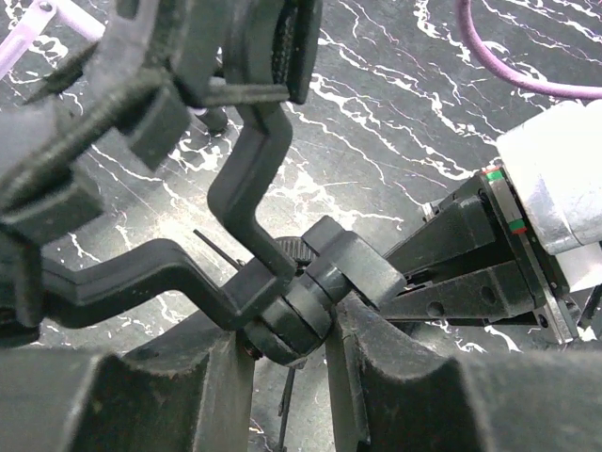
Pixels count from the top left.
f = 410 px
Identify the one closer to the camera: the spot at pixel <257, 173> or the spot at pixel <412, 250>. the spot at pixel <257, 173>
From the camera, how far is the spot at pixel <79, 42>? 0.389 metres
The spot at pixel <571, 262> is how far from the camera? 0.160 metres
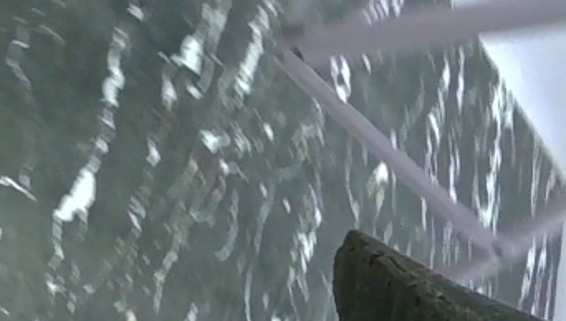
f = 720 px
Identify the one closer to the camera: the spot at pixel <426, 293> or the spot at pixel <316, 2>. the spot at pixel <426, 293>
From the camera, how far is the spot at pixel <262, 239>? 0.431 metres
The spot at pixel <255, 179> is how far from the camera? 0.428 metres
